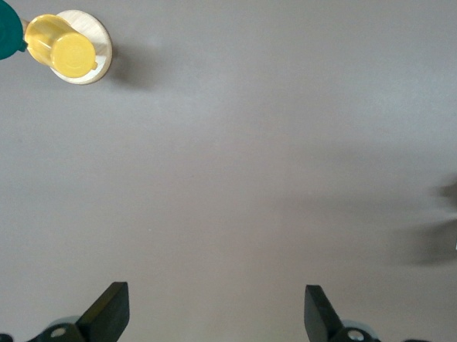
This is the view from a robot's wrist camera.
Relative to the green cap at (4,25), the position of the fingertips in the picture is lower.
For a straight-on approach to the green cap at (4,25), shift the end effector 23.6 centimetres to the left and 22.2 centimetres up.
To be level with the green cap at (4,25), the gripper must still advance 17.2 centimetres.
